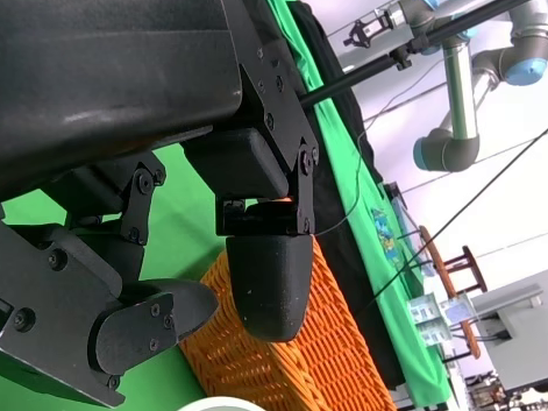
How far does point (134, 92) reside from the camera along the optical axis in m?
0.066

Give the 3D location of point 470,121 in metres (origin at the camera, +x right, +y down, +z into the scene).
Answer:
(0.573, -0.243, 1.367)

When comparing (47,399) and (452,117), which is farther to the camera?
(452,117)

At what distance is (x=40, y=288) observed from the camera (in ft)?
0.252

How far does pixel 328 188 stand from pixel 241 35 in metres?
0.782

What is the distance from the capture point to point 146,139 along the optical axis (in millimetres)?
70

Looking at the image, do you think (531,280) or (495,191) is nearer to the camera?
(531,280)

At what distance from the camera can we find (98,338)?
0.086 meters

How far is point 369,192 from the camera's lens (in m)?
1.049

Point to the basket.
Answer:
[325, 387]

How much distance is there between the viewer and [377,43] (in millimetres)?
1426

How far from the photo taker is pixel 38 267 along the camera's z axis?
0.077 meters

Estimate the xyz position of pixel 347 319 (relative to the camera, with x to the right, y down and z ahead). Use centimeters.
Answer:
(7.2, 11.3, 44.9)

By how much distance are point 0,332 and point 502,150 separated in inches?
76.93

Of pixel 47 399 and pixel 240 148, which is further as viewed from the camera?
pixel 47 399

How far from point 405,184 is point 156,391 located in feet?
5.619

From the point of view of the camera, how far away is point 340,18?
1648 millimetres
